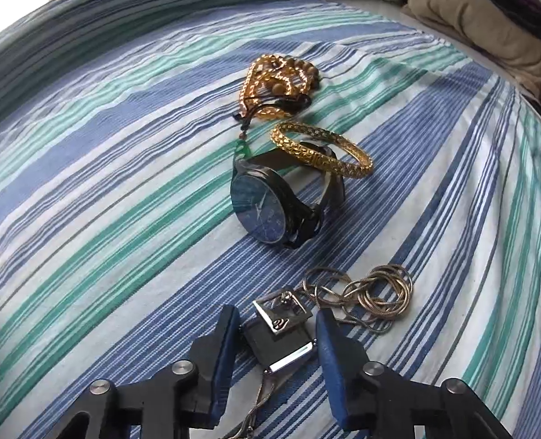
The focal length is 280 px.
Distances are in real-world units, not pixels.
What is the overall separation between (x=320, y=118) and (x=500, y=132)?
0.776 feet

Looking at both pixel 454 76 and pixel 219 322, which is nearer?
pixel 219 322

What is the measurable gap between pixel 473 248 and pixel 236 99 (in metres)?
0.215

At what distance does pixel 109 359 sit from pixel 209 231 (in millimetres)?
86

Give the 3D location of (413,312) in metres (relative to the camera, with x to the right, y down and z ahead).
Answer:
(0.073, 0.047, 0.124)

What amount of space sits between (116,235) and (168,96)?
0.151 meters

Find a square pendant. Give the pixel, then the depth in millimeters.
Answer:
(279, 339), 114 millimeters

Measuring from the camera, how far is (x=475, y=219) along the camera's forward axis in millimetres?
159

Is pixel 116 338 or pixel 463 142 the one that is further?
pixel 463 142

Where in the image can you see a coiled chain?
[363,293]

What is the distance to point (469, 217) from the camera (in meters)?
0.160

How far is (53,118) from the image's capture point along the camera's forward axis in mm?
226

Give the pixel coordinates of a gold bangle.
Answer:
(323,155)

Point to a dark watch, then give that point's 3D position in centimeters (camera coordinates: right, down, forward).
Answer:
[264, 207], at (-0.3, -0.5, 12.8)

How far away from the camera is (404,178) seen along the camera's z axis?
177 millimetres

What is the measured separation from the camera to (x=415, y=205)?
16.4 cm

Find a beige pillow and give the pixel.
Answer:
[478, 25]

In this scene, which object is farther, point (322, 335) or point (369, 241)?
point (369, 241)

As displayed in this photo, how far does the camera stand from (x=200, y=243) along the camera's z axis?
0.473 feet

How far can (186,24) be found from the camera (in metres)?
0.373

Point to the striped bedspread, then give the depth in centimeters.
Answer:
[96,180], 17.1 centimeters

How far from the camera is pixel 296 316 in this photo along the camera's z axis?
119mm

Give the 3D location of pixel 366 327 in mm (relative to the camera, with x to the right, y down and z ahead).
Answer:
(46, 51, 120)
